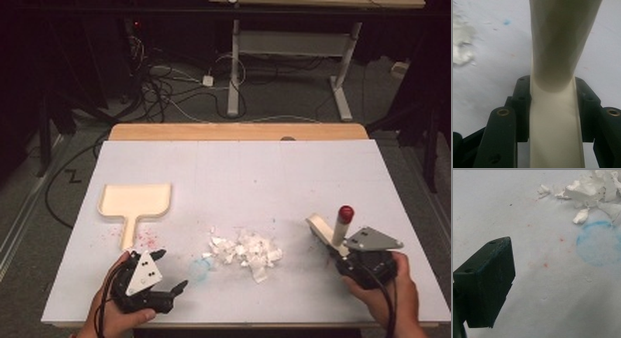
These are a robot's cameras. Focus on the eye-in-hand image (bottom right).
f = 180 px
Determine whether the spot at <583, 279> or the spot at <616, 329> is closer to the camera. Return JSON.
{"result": "spot at <616, 329>"}
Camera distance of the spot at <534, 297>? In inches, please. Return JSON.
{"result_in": 5.6}
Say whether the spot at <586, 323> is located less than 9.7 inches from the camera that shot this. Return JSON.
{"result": true}
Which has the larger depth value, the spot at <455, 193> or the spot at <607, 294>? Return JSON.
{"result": "spot at <455, 193>"}
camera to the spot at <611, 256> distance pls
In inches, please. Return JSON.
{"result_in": 5.6}
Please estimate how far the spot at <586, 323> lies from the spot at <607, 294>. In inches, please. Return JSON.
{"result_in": 1.0}
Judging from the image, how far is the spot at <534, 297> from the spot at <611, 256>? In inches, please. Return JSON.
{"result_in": 2.8}
